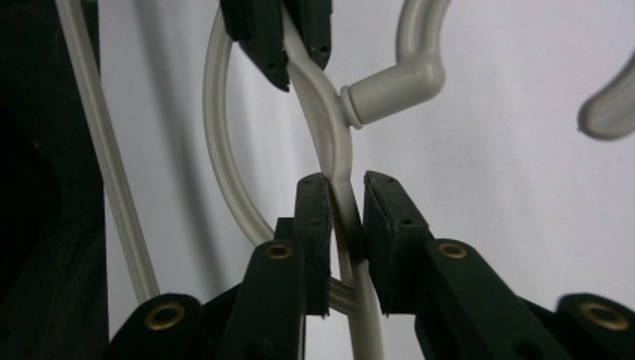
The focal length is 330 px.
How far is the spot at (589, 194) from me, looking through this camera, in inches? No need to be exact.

Maybe 10 in.

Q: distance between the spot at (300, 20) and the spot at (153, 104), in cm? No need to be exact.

They're about 13 cm apart.

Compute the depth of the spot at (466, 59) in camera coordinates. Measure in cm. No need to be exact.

Somewhere near 25 cm.

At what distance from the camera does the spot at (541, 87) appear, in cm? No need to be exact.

Roughly 26 cm.

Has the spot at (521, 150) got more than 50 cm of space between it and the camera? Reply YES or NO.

NO

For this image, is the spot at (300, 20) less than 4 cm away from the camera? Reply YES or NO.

NO

